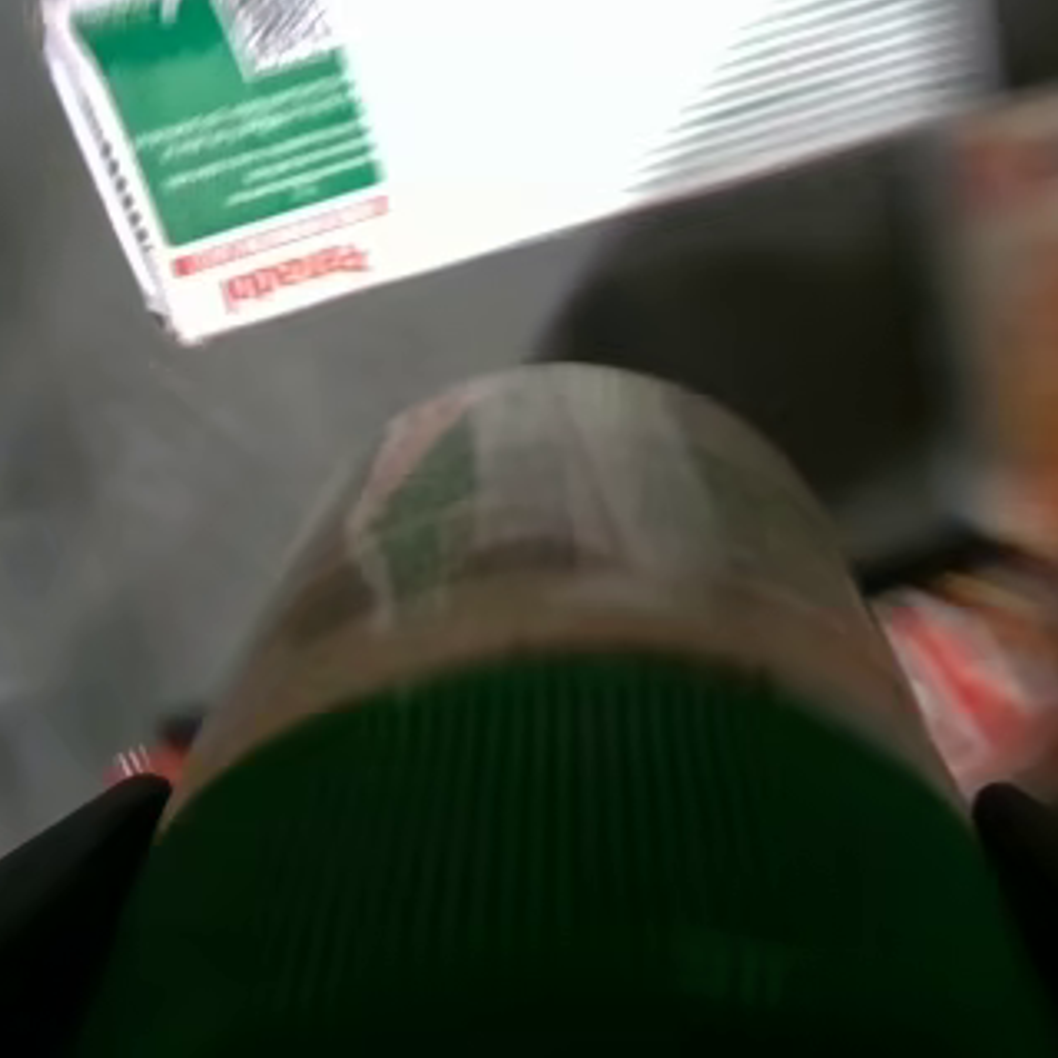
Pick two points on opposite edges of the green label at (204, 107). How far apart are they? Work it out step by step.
Physical size ~ 3.2 cm
Opposite edges: (128, 133), (342, 61)
Size in pixels = sqrt((342 - 128)**2 + (133 - 61)**2) = 226 px
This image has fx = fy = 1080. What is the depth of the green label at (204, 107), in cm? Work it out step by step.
Distance = focal length * physical size / size in pixels = 1080 * 3.2 / 226 = 15.3 cm
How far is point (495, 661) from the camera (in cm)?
7.2
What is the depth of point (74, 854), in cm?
7.7
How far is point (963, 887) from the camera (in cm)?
6.9
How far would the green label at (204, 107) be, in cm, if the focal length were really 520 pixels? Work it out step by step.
Distance = focal length * physical size / size in pixels = 520 * 3.2 / 226 = 7.4 cm
